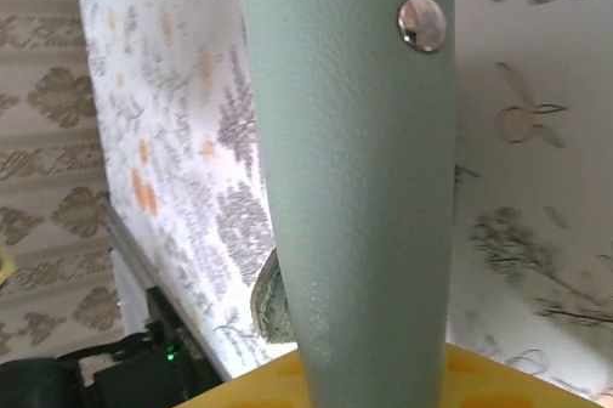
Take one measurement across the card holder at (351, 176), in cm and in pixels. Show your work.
Actual span ≈ 2.3 cm
Edge pixels: (267, 190), (453, 185)
Apparent span = sqrt((453 - 267)^2 + (190 - 185)^2) = 186 px
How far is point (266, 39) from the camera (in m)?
0.058
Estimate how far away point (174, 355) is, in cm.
35.0
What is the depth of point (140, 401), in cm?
31.9
